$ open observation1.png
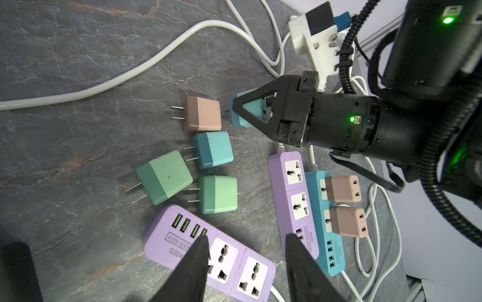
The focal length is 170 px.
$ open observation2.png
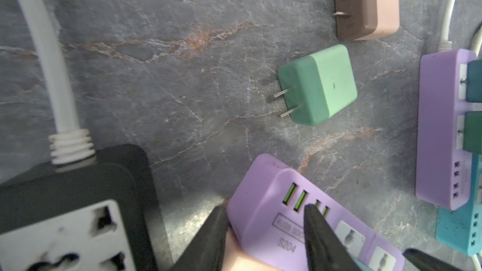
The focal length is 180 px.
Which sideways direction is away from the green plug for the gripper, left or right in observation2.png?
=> left
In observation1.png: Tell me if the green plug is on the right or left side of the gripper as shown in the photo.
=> left
